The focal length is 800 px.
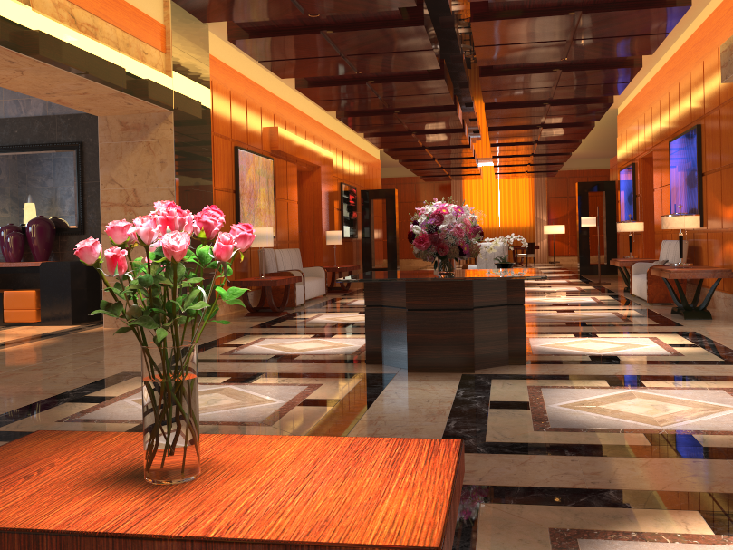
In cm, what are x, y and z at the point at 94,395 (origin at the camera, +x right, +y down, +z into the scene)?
(-191, 84, 563)

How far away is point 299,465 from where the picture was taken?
71.2 inches

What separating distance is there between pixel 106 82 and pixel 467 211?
13.8 feet

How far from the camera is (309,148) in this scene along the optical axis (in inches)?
660

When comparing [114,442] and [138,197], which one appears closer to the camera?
[114,442]

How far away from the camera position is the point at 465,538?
281cm

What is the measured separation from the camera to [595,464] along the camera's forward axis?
3679 mm

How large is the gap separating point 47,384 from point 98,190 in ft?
19.1

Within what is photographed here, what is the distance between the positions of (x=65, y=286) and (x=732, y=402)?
8.52 meters

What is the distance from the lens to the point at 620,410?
4803 millimetres

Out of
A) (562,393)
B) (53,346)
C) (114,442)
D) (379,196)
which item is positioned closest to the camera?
(114,442)

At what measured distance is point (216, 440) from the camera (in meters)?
2.05

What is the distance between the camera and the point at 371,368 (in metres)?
6.57

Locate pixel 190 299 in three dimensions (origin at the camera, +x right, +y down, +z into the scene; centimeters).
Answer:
(-35, 5, 161)

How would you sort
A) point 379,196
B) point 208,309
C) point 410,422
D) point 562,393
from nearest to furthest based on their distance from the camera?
point 208,309
point 410,422
point 562,393
point 379,196

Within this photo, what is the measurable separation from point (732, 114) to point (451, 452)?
30.6ft

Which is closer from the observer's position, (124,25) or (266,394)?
(266,394)

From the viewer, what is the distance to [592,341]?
7.96m

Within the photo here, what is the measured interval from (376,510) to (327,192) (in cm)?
1711

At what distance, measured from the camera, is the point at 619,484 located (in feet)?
11.1

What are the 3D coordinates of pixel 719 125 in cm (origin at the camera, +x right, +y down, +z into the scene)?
(458, -194, 1044)

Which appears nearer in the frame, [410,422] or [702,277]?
[410,422]

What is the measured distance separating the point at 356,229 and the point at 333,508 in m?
21.1
